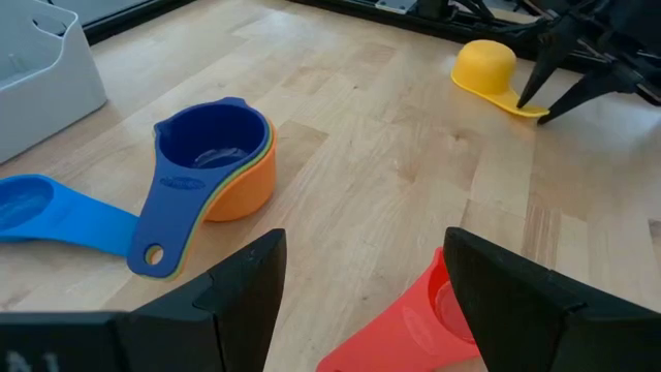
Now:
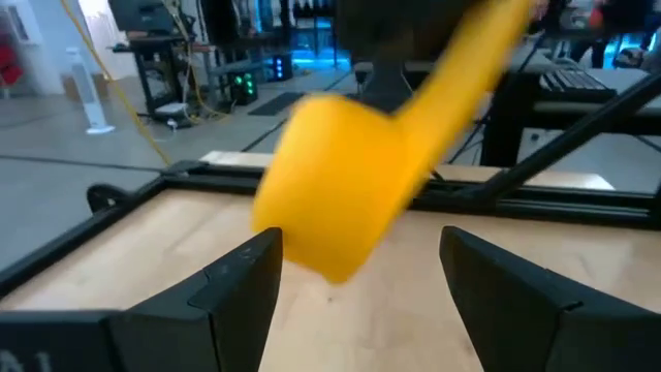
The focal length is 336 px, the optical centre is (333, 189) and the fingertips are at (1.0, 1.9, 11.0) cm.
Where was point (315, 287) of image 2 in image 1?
[344, 75]
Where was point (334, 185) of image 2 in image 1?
out of view
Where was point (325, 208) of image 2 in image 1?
out of view
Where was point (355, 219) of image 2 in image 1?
out of view
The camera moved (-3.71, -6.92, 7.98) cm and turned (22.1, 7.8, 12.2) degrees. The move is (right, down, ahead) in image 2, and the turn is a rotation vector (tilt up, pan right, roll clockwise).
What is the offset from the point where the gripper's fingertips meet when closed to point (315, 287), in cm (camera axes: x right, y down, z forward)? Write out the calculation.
Match in image 1: (344, 75)
Lens distortion: small
Corrected for the turn = (344, 75) rotated by (-22.1, -7.8, -12.2) degrees = (289, 213)
Disparity in y = 213 - 287 = -74 px
Pixels from centre = 213 - 189 = 24 px
Depth = (focal length * move down - pixels from centre * move ahead) / disparity = (336 * (-6.92) - 24 * 7.98) / (-74) = (-2325.12 - 191.52) / (-74) = -2516.64 / (-74) = 34.0 cm
Right of the camera = (x - centre x) * depth / focal length = (315 - 333) * 34.0 / 336 = -1.8 cm
Down from the camera = (y - centre y) * depth / focal length = (287 - 189) * 34.0 / 336 = 9.9 cm
From the fingertips = (right, down, depth) - fingertips = (-1.8, 9.9, 34.0) - (1.0, 1.9, 11.0) = (-2.8, 8.0, 23.0) cm
Between the fingers? no
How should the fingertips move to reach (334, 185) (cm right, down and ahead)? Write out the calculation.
Match in image 1: out of view, so can't triangulate
Depth: about 11.6 cm
Right of the camera = (x - centre x) * depth / focal length = (334 - 333) * 11.6 / 336 = 0.0 cm
Down from the camera = (y - centre y) * depth / focal length = (185 - 189) * 11.6 / 336 = -0.1 cm
From the fingertips = (right, down, depth) - fingertips = (0.0, -0.1, 11.6) - (1.0, 1.9, 11.0) = (-1.0, -2.0, 0.6) cm
Between the fingers? maybe
